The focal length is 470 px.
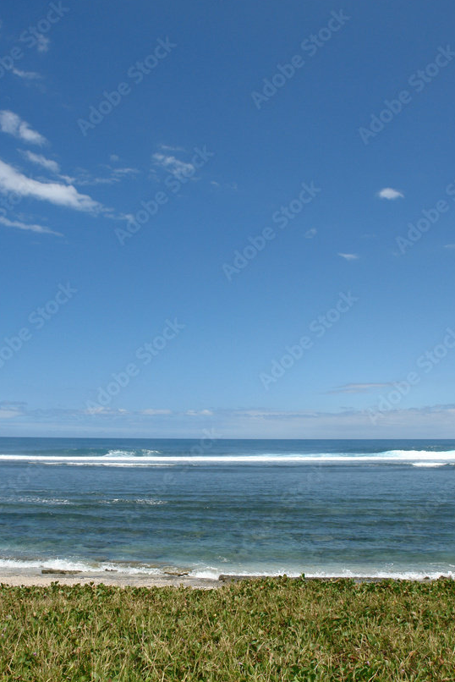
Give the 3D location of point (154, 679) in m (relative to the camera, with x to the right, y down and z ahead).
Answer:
(-0.63, 2.96, 3.88)

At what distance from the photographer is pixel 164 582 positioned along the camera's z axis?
12642 mm

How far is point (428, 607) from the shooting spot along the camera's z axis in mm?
6601

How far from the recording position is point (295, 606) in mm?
6589

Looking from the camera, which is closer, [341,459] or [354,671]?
[354,671]

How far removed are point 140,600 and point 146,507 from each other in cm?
1993

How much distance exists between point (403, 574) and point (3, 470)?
44.1 meters

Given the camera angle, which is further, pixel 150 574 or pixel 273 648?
pixel 150 574

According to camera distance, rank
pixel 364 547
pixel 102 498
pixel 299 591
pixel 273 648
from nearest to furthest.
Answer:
pixel 273 648 < pixel 299 591 < pixel 364 547 < pixel 102 498

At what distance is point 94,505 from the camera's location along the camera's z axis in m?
26.4

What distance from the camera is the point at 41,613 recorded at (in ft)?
19.2

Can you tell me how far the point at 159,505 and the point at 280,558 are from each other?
11.9 metres

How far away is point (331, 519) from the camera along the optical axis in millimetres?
23013

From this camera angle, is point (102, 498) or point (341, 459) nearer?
point (102, 498)

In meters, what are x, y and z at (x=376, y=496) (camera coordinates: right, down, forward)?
(9.96, 10.62, 31.37)

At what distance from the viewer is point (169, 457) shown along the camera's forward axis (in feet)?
237

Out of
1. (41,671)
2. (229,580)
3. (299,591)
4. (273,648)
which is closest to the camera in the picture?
(41,671)

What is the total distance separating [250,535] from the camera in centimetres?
1957

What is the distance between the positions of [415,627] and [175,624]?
299cm

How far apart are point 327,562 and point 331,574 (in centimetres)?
165

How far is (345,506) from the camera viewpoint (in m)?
26.8

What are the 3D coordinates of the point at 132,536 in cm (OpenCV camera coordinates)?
(-404, 841, 1938)

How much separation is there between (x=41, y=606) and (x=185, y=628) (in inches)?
91.1
